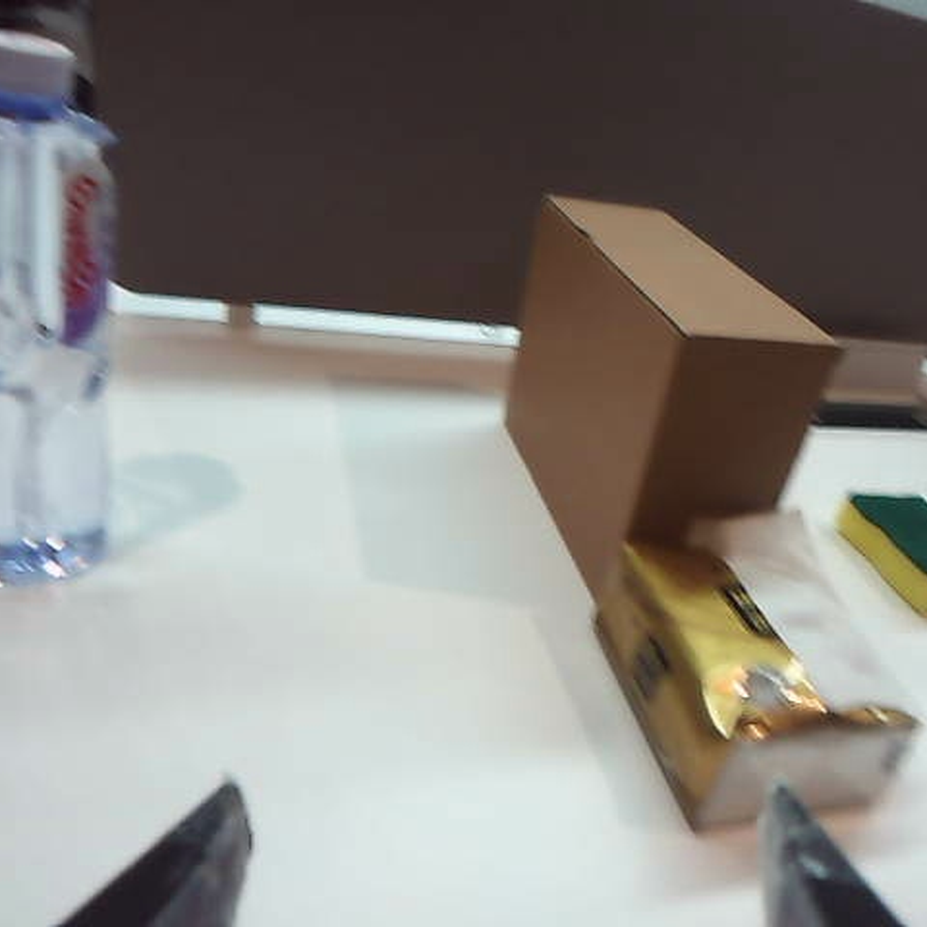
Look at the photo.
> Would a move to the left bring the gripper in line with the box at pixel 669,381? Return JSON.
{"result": false}
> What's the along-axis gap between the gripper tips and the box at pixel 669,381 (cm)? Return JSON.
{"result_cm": 31.7}
